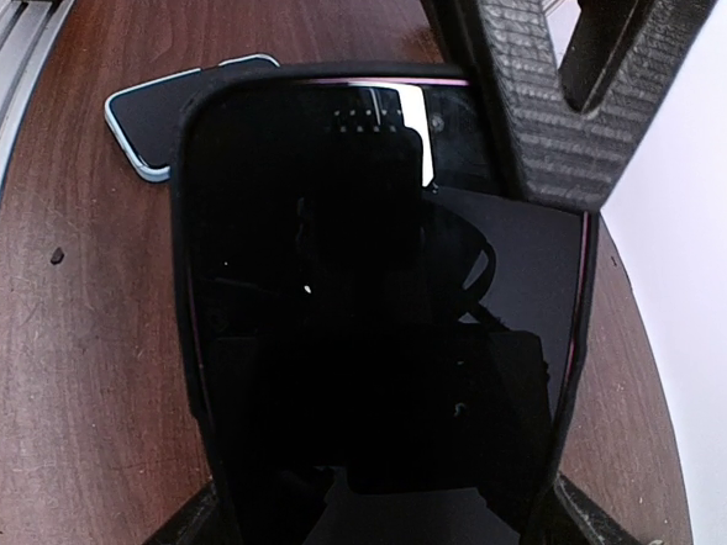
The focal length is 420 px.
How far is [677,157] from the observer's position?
0.489 metres

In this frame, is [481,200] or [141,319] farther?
[141,319]

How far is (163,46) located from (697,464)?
81.1 cm

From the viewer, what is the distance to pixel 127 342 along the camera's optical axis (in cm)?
19.0

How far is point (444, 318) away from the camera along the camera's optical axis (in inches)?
2.72

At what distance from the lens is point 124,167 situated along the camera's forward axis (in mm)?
225

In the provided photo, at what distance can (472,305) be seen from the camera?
6.9 centimetres

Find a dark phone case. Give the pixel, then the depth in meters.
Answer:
[191, 305], 0.067 meters

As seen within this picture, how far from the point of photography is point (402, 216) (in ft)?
0.213

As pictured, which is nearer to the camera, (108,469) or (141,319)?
(108,469)

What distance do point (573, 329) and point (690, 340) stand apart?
1.942 feet

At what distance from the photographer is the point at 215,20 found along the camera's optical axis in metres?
0.322

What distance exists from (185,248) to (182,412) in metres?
0.158

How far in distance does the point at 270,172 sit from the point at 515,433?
0.065 m

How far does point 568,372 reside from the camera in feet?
0.233

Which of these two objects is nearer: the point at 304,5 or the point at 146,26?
the point at 146,26

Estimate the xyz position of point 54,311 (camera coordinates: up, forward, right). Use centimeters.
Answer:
(-1.9, 17.4, -15.8)

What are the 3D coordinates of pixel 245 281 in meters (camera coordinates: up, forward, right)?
(-0.001, 0.067, -0.019)
